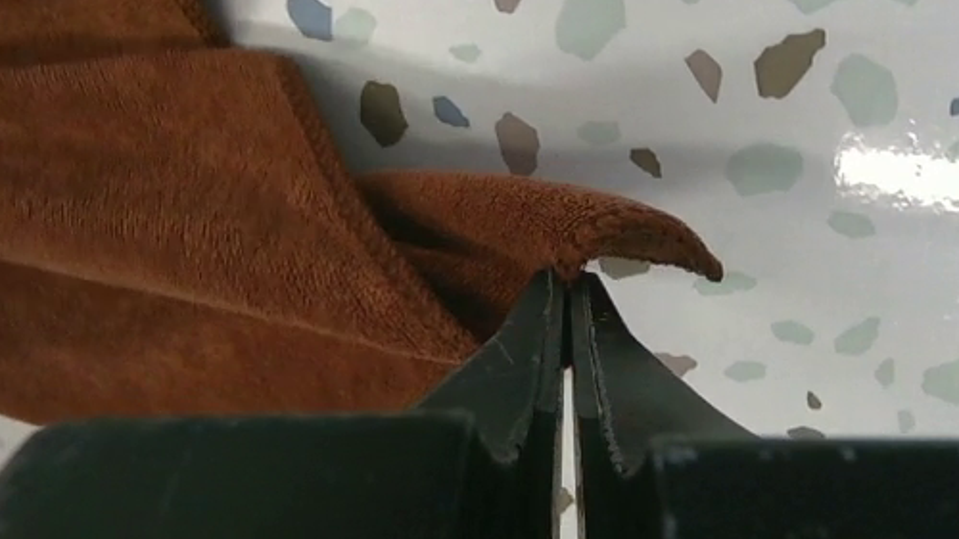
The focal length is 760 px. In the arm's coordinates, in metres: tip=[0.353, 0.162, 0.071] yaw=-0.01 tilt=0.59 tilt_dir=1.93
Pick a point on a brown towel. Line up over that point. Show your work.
Brown towel: pixel (165, 244)
Spot straight below the gripper: (623, 193)
Error right in the image ≈ -0.117 m
Error up in the image ≈ -0.011 m
Image right, in the arm's axes = (cos(yaw), sin(yaw)) = (cos(-0.01), sin(-0.01)) = (1.000, -0.010)
Image up, in the arm's axes = (-sin(yaw), cos(yaw)) = (0.010, 1.000)
Move = error right * image right + error up * image up = -0.117 * (1.000, -0.010) + (-0.011) * (0.010, 1.000) = (-0.117, -0.010) m
New position = tip + move = (0.353, 0.162) + (-0.117, -0.010) = (0.236, 0.152) m
Length of the move = sqrt((-0.117)^2 + (-0.010)^2) = 0.117 m
Lined up before moving (within 0.02 m)? 0.117 >= 0.02, so no
